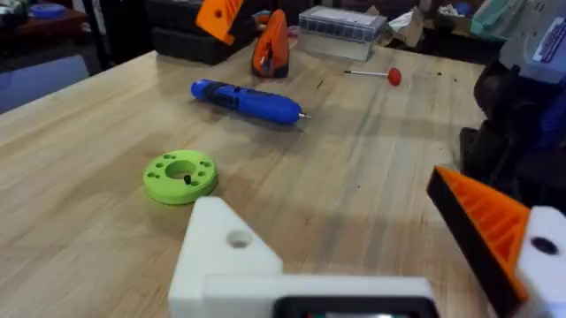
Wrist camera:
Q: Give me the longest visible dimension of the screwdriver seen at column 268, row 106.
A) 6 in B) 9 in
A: B
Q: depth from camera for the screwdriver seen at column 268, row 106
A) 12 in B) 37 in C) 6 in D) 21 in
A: D
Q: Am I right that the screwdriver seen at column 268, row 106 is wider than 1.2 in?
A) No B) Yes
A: B
